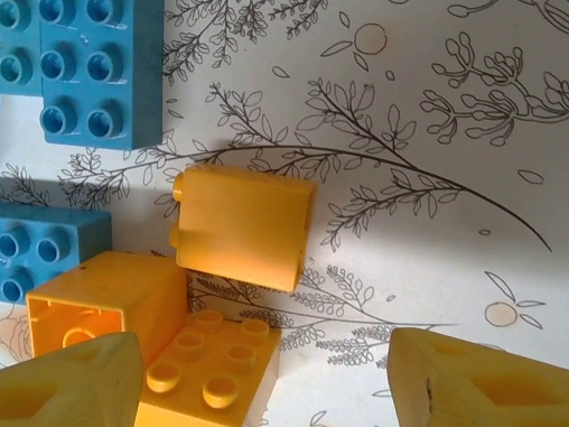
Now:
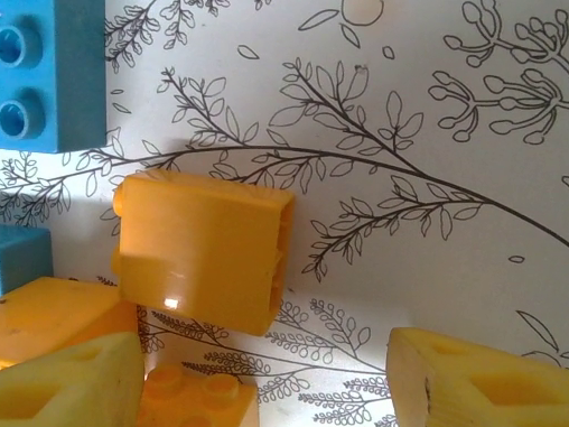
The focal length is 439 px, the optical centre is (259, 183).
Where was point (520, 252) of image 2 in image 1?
[487, 227]
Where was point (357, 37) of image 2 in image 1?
[366, 63]
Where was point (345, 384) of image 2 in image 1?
[353, 332]
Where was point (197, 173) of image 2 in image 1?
[237, 166]
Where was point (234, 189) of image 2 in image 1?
[269, 179]
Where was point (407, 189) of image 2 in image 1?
[403, 180]
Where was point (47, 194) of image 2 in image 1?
[109, 183]
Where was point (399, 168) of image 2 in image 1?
[397, 163]
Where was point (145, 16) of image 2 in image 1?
[196, 41]
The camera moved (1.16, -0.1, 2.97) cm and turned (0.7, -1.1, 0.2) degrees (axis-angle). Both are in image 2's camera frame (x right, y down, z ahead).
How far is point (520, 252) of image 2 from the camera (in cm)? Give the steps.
Match in image 1: (487, 227)
Lens distortion: small
Without the rotation = (487, 227) rotated by (-0.7, 1.1, -0.2) degrees = (498, 232)
Shift in x = 498 - 520 = -22 px
Pixels from centre = 498 - 259 = 239 px
Depth = (focal length * move right - pixels from centre * move ahead) / shift = (439 * 1.16 - 239 * 2.97) / (-22) = (509.24 - 709.83) / (-22) = -200.59 / (-22) = 9.1 cm
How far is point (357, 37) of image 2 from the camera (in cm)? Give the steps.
Match in image 1: (366, 63)
Lens distortion: small
Without the rotation = (366, 63) rotated by (-0.7, 1.1, -0.2) degrees = (374, 68)
Shift in y = 68 - 37 = 31 px
Pixels from centre = 68 - 183 = -115 px
Depth = (focal length * move down - pixels from centre * move ahead) / shift = (439 * (-0.1) - (-115) * 2.97) / 31 = (-43.9 - (-341.55)) / 31 = 297.65 / 31 = 9.6 cm
